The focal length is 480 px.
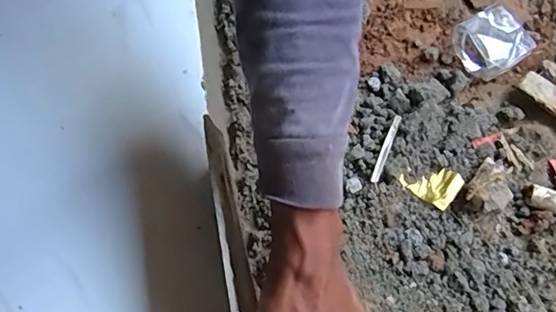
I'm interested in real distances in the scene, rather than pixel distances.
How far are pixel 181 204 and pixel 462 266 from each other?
0.250 metres

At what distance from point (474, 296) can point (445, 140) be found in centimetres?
14.6

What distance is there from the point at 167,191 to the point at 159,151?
0.119ft

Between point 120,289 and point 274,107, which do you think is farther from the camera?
point 120,289

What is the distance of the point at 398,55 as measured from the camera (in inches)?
19.77

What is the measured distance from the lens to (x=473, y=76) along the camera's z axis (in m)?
0.485

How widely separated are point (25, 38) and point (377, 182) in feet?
1.221

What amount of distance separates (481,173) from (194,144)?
259 mm

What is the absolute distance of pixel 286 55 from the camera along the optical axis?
0.856 feet

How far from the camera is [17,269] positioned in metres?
0.403

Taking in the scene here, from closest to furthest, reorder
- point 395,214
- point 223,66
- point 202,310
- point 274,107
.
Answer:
point 274,107, point 202,310, point 395,214, point 223,66

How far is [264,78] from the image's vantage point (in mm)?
269

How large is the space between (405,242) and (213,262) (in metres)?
0.172

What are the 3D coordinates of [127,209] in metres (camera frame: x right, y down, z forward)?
(-0.129, 0.046, 0.410)

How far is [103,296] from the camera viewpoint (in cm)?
39.1

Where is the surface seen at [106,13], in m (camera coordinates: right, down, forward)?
(-0.167, -0.139, 0.475)

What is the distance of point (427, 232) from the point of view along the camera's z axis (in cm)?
43.0

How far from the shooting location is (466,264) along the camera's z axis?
415mm

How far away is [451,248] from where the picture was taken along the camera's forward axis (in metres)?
0.421

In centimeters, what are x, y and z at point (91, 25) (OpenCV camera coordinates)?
(-18.1, -12.7, 47.4)

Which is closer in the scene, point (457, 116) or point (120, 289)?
point (120, 289)

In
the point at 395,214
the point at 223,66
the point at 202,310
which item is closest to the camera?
the point at 202,310

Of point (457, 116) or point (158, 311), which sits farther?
point (457, 116)
